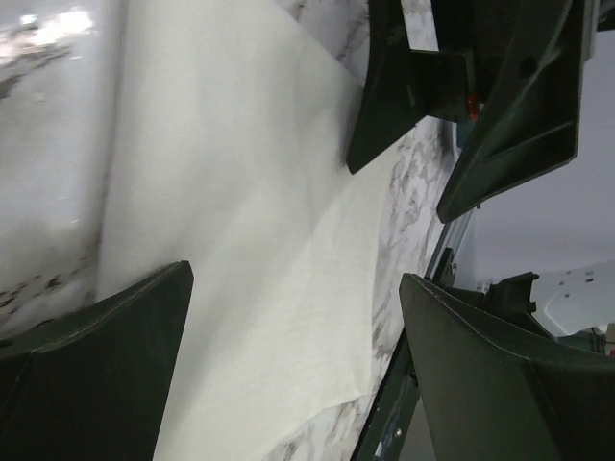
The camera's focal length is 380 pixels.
camera depth of the spot at (83,420) - 8 cm.
camera depth of the spot at (150,264) - 16 cm.
camera depth of the spot at (94,121) - 13 cm.
camera depth of the spot at (119,408) - 10 cm.
camera depth of the spot at (167,240) - 16 cm.
camera depth of the spot at (85,340) - 8 cm.
the spot at (47,386) depth from viewpoint - 7 cm.
